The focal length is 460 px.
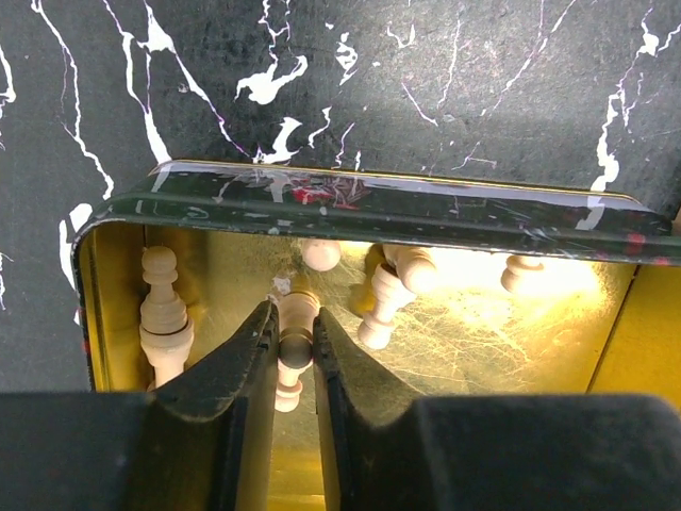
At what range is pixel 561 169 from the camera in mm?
155

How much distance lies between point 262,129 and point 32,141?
0.248 ft

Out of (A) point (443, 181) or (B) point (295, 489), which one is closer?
(A) point (443, 181)

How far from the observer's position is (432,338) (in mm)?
173

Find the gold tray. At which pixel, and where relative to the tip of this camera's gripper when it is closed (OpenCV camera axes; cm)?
(518, 351), offset (8.1, 1.7, 2.8)

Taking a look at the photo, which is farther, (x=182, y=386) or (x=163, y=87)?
(x=163, y=87)

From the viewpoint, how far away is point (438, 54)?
5.47 inches

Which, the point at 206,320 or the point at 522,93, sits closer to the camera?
the point at 522,93

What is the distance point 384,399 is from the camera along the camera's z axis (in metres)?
0.074

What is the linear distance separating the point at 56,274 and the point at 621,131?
0.197m

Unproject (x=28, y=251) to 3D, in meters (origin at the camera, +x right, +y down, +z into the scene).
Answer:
(-0.113, -0.001, 0.156)

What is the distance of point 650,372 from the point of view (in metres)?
0.155

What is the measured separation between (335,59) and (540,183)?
0.254 feet

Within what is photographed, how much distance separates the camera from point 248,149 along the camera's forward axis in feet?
0.480

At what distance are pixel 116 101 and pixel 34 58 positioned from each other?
27mm

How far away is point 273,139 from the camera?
146mm

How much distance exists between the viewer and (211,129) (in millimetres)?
143

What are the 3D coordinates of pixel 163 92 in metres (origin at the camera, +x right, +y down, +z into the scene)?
(-0.055, -0.050, 0.138)
